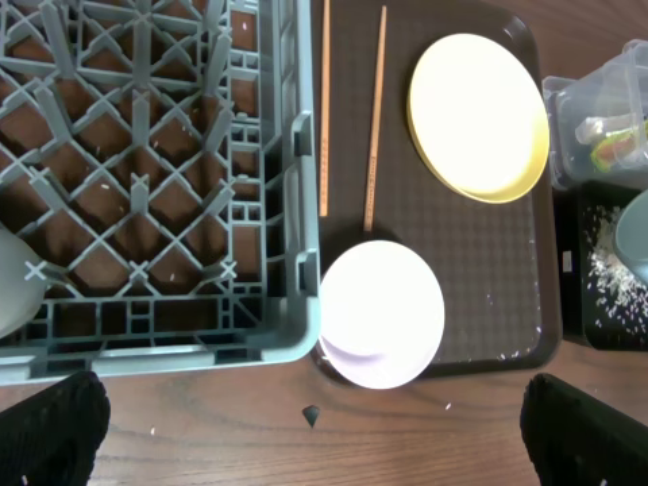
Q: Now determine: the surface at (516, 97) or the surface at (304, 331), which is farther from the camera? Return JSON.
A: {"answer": "surface at (516, 97)"}
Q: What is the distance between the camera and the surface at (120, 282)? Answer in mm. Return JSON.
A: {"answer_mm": 320}
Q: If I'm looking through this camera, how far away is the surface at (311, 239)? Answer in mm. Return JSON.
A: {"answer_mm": 289}
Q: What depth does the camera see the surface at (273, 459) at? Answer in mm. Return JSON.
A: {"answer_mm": 360}
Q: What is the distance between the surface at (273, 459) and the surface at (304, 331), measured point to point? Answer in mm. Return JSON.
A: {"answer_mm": 147}
